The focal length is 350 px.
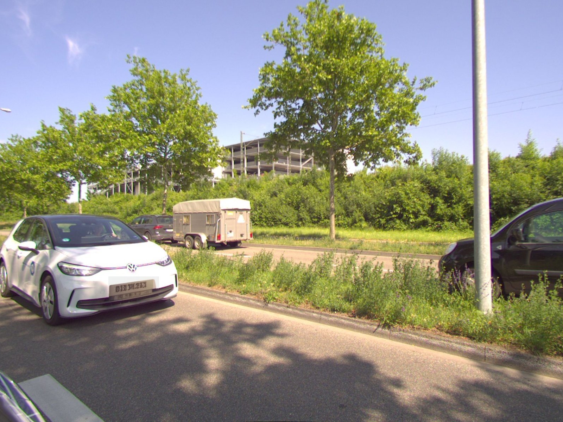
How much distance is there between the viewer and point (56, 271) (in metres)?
5.13

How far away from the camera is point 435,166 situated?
101 ft

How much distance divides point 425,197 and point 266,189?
20.9 m

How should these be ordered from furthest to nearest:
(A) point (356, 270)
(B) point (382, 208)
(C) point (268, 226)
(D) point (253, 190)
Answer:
(D) point (253, 190) > (B) point (382, 208) > (C) point (268, 226) > (A) point (356, 270)

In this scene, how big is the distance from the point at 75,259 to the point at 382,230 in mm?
23087

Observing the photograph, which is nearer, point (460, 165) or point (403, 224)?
point (403, 224)

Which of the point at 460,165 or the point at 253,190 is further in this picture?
the point at 253,190

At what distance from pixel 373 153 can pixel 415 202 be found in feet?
34.4

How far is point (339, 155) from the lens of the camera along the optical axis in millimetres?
18972

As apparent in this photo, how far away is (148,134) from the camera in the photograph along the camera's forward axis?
26741 mm

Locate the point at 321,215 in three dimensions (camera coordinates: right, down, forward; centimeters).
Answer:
(337, 39, 2947)

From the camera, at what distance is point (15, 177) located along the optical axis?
4365 cm

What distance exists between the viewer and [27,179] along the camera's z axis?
4323cm

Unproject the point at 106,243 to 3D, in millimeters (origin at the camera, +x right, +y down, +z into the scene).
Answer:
(-3064, 552, 6173)

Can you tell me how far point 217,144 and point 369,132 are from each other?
15.1 meters

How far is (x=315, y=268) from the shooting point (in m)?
9.94

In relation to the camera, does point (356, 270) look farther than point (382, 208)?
No

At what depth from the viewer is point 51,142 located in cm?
3272

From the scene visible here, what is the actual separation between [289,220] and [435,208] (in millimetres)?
12009

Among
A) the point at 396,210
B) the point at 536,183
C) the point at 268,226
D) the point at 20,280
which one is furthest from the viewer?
the point at 396,210

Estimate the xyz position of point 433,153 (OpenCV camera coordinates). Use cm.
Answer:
(1336, -495, 3081)

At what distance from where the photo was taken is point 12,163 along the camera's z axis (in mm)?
43716

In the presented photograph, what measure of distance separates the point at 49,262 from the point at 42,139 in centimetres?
3331
